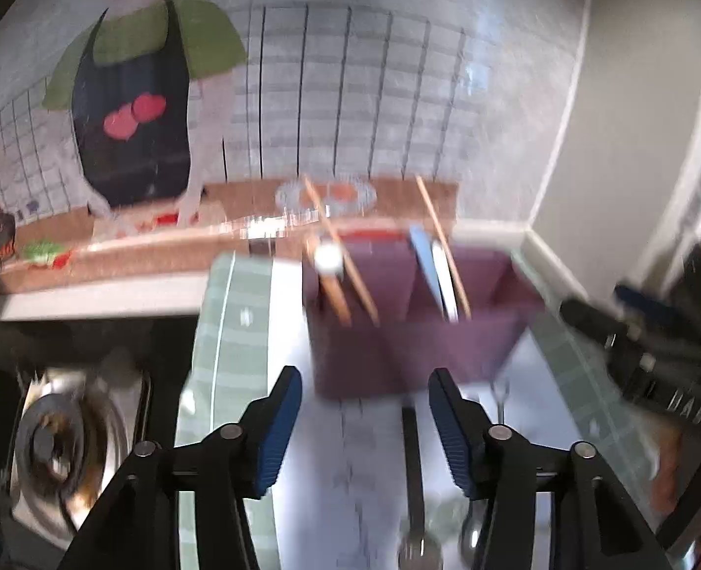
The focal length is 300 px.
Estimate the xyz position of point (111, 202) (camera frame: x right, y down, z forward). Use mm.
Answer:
(-302, -105, 283)

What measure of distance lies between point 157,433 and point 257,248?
240 mm

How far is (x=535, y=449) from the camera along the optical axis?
61mm

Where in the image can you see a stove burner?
[62,448]

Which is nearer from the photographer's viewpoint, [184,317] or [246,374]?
[246,374]

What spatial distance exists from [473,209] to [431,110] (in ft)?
0.51

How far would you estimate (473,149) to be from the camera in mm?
327

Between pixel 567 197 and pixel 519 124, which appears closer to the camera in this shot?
pixel 519 124

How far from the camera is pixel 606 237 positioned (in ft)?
0.89

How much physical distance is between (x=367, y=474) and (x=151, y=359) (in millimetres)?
237

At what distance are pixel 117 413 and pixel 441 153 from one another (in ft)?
1.46

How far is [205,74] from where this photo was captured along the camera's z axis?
0.729 ft

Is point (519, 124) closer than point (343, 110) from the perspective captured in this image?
No

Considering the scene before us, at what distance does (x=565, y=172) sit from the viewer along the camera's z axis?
0.32 metres

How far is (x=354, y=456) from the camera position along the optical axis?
217mm

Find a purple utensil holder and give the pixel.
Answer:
(412, 325)

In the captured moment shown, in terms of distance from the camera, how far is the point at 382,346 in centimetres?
20.2

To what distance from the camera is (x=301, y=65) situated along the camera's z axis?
239mm

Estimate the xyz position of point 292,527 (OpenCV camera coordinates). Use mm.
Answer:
(-46, 178, 167)
